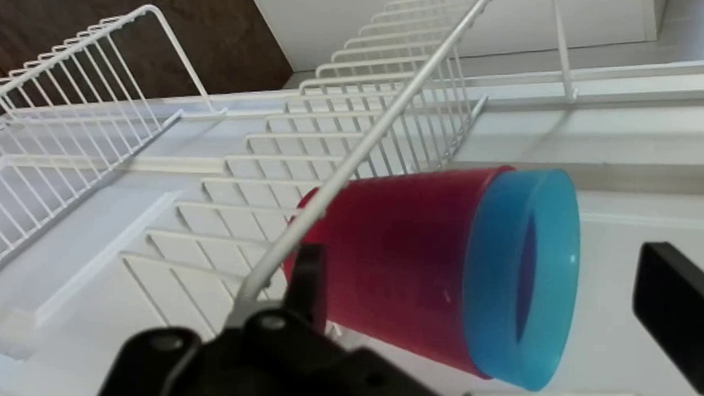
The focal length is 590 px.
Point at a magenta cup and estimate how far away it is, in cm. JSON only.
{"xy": [397, 264], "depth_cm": 19.6}
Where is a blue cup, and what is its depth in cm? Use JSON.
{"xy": [494, 287], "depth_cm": 17.8}
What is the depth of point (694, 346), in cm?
13.2
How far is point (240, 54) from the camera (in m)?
1.183
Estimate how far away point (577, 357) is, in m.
0.241
